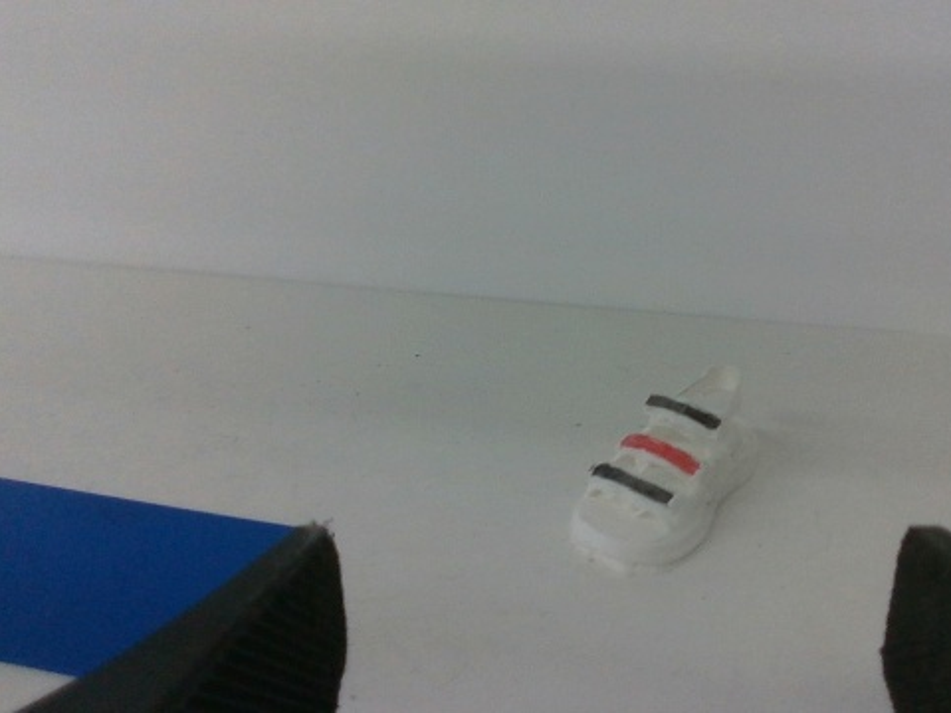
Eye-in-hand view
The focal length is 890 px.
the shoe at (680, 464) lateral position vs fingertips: Right by 4 cm.
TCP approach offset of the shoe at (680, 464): 27 cm.
